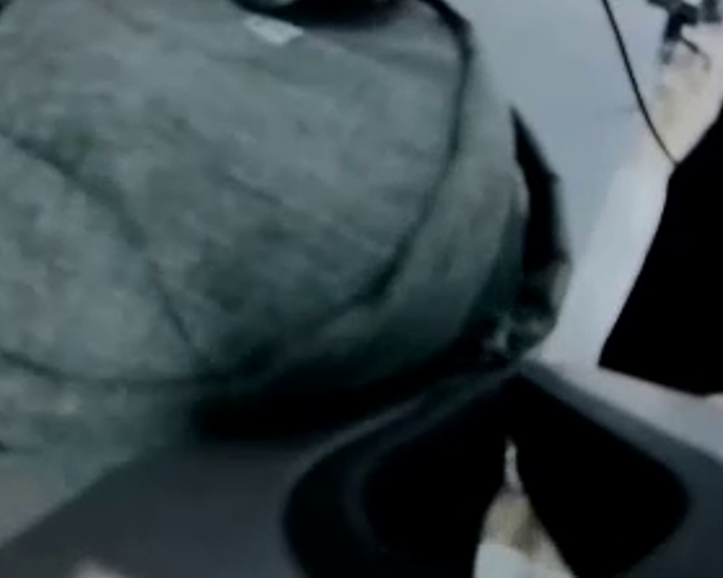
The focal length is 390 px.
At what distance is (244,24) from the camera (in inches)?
5.39

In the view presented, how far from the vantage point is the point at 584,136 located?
0.227m

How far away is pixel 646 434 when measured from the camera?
0.061 metres

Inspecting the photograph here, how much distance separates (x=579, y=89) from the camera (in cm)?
26.1

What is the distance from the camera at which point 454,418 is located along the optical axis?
93 millimetres

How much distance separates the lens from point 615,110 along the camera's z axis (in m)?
0.239
